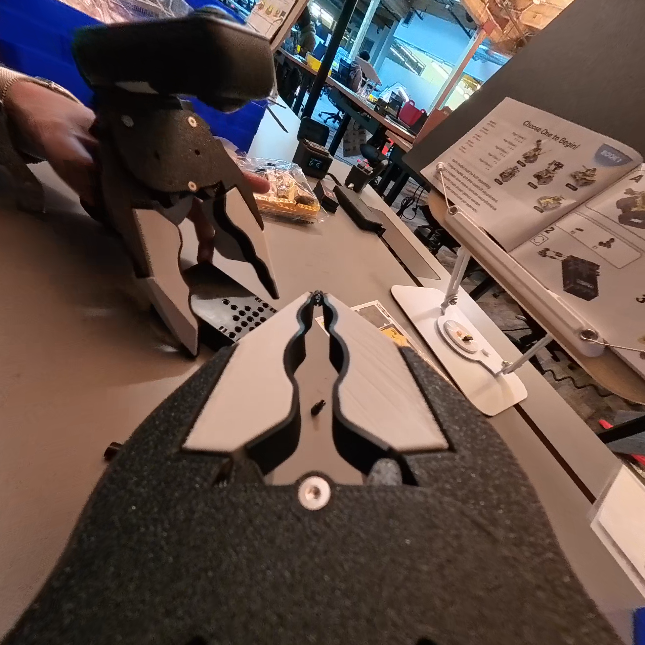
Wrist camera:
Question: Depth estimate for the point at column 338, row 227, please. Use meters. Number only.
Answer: 0.498

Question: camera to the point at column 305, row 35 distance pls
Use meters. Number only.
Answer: 3.635

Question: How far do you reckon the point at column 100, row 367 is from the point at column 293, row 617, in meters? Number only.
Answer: 0.192

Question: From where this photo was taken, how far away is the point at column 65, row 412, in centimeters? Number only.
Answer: 14.9

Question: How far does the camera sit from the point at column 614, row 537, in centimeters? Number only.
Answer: 29.3

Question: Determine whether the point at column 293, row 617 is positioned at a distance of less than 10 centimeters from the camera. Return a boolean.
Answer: True

